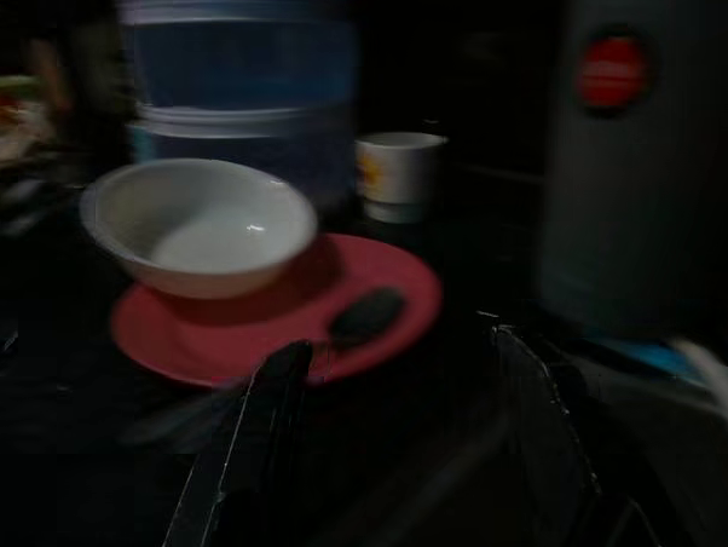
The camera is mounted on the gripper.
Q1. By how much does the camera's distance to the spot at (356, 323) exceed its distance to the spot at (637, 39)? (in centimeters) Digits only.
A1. 7.0

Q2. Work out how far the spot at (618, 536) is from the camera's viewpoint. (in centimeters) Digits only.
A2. 6.4

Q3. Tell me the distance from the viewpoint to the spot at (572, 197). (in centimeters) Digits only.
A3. 31.0

